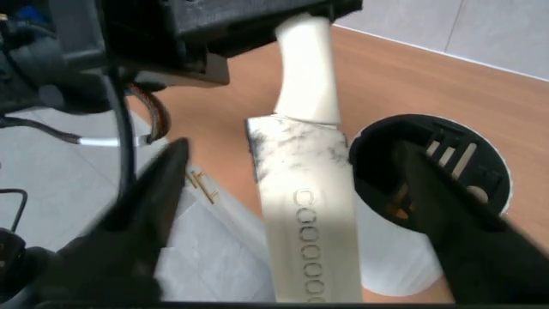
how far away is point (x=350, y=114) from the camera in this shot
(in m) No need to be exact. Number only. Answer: 0.61
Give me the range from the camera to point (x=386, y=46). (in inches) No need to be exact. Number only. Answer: 30
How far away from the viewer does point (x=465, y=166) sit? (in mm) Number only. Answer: 276
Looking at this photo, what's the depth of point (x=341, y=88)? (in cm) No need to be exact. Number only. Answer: 67
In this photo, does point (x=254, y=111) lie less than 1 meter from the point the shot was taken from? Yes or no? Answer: yes
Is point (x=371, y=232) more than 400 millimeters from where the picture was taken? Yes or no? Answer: no
